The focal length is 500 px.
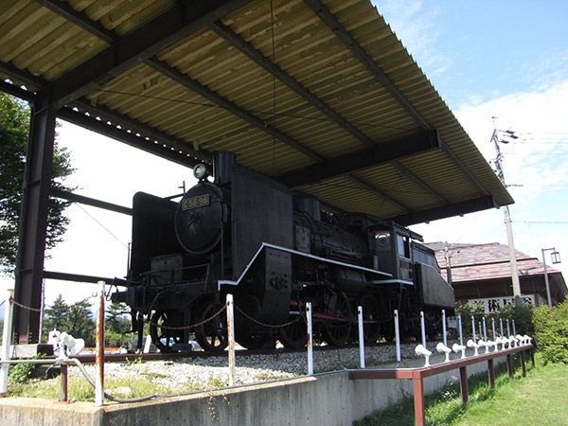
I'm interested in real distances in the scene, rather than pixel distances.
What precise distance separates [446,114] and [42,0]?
335 inches

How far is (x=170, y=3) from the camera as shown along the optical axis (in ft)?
25.5

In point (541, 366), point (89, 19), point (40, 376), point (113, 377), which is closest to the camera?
point (113, 377)

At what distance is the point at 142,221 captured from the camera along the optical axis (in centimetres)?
1016

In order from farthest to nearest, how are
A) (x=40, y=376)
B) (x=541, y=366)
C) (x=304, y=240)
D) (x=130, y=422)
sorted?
(x=541, y=366)
(x=304, y=240)
(x=40, y=376)
(x=130, y=422)

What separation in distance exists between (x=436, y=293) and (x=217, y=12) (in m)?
11.6

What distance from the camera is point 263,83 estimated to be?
10.2 metres

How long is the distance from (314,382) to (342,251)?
6.19 metres

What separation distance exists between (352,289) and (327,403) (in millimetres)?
5425

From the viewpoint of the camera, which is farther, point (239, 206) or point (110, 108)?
point (110, 108)

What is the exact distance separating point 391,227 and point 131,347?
24.2ft

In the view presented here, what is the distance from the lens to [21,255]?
8.62 metres

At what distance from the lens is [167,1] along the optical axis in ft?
25.3

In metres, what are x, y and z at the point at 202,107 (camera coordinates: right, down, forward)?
(-1.82, -2.34, 11.07)

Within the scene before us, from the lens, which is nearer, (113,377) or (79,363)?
(79,363)

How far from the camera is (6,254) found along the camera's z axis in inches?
744

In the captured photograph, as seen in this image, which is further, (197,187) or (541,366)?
(541,366)

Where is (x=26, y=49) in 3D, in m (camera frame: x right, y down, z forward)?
(-4.42, -2.80, 8.55)

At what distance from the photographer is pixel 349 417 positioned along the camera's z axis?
6.56 meters

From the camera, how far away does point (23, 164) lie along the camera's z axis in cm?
1889

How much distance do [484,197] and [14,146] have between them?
17.2m

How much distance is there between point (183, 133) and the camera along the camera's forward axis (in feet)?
40.1

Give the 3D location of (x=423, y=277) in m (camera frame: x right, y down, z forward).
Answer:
(4.10, 1.90, 14.64)
